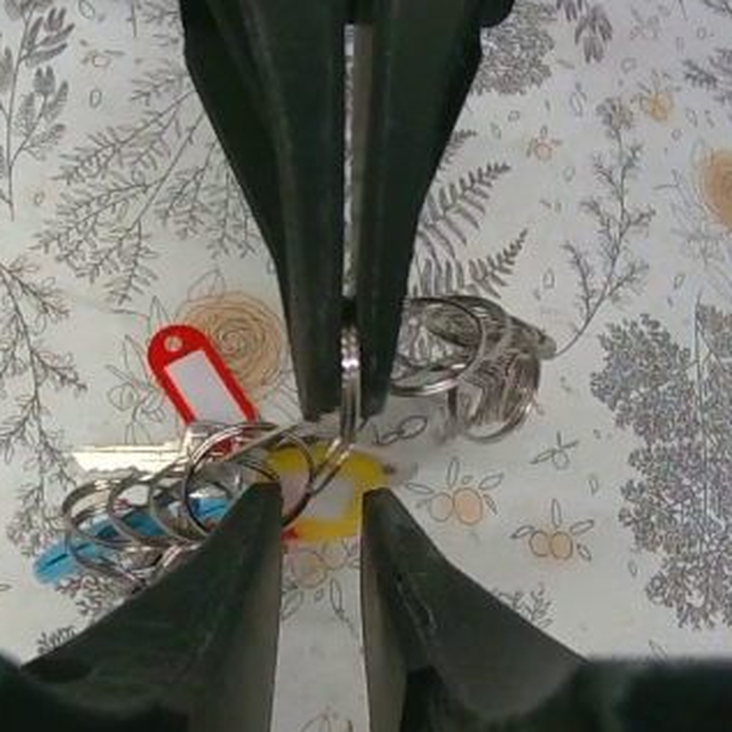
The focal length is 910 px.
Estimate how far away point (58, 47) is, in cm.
33.0
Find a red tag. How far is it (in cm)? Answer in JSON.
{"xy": [190, 370], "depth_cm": 29.9}
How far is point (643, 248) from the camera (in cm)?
36.6
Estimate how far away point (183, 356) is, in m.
0.301
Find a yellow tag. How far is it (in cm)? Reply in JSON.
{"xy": [340, 525], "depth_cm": 29.5}
